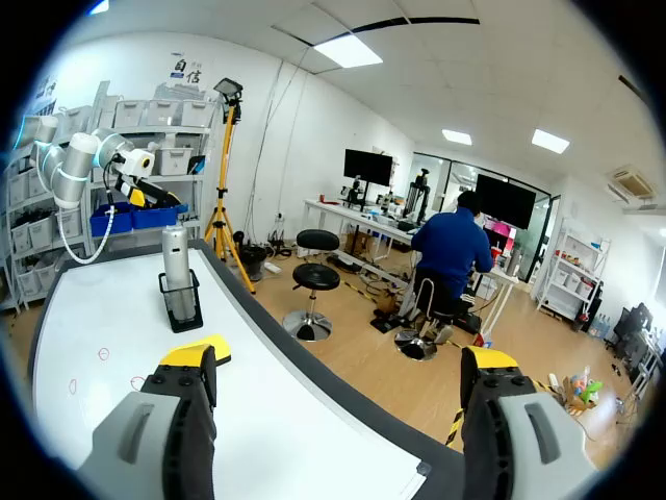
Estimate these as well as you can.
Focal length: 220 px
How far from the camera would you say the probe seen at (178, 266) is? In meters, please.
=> Its depth is about 0.307 meters.
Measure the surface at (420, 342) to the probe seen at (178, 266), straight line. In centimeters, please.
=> Just about 166.5 centimeters.
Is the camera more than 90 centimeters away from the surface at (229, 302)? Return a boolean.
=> false
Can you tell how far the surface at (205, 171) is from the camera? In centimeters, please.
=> Maybe 156.1 centimeters.
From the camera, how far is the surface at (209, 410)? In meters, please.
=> Roughly 0.052 meters.
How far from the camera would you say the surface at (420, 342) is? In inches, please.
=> I'd estimate 60.2 inches.
